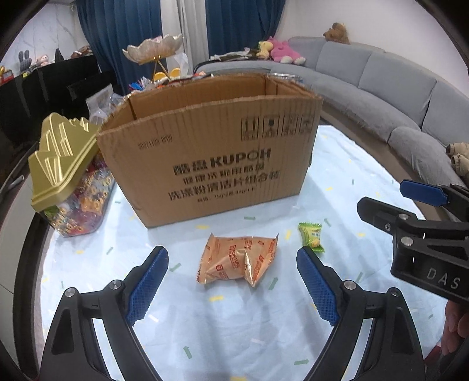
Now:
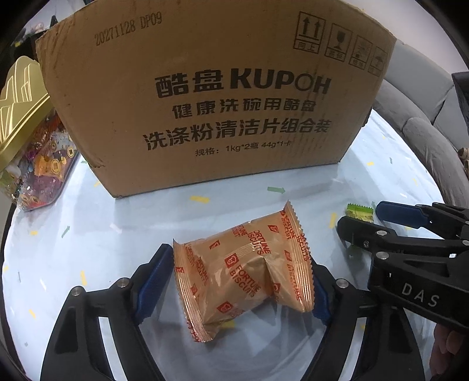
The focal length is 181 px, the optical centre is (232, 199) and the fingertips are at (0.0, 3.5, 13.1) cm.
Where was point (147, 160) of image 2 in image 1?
[170, 206]
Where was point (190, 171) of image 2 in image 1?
[195, 210]
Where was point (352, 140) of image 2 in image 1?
[303, 177]
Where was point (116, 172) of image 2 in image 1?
[150, 212]
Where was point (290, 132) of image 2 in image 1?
[252, 182]
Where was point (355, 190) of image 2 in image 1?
[310, 212]
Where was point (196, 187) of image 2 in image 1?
[199, 219]
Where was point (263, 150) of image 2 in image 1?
[237, 195]
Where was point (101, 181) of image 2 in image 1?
[139, 218]
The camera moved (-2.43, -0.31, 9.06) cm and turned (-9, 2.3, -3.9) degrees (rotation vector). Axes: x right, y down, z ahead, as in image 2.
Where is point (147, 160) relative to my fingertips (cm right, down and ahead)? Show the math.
In image 1: (170, 206)
Lens distortion: too large to triangulate
Depth ≈ 11.1 cm
Right of the camera ≈ -5.7 cm
Down from the camera ≈ -2.6 cm
Offset = (right, down, depth) - fingertips = (-5.7, -2.6, 11.1) - (0.0, 3.5, 13.1) = (-5.7, -6.1, -2.0) cm
Between the fingers? no
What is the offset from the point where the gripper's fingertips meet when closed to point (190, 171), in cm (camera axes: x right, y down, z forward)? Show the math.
In image 1: (195, 210)
Lens distortion: small
Corrected for the turn = (195, 210) rotated by (9, -2.3, 3.9) degrees = (187, 179)
Parallax in y = 179 - 171 = 8 px, too small to triangulate
Depth ≈ 13.3 cm
Right of the camera = (x - centre x) × depth / focal length = (190 - 232) × 13.3 / 181 = -3.1 cm
Down from the camera = (y - centre y) × depth / focal length = (171 - 199) × 13.3 / 181 = -2.1 cm
Offset = (right, down, depth) - fingertips = (-3.1, -2.1, 13.3) - (0.0, 3.5, 13.1) = (-3.1, -5.6, 0.2) cm
Between the fingers? no
